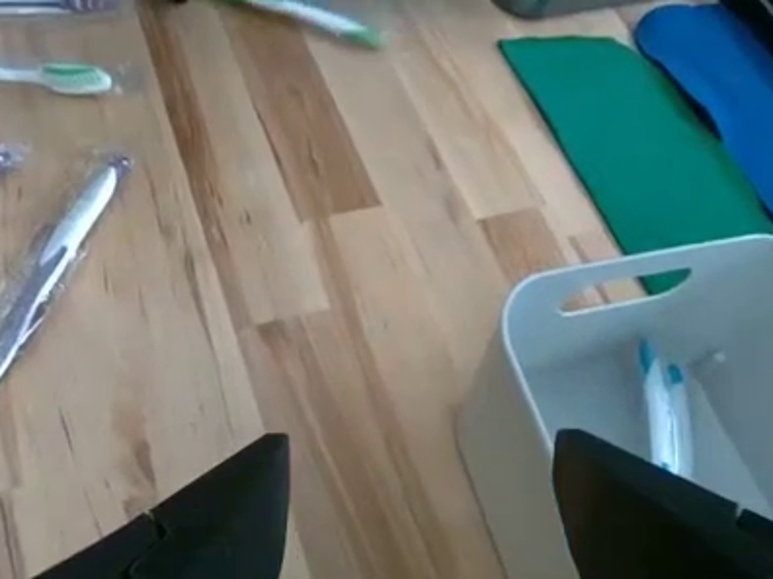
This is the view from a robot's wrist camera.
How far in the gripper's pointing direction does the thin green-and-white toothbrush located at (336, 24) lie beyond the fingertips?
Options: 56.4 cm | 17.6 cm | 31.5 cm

31.5 cm

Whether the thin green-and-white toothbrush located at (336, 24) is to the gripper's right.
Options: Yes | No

No

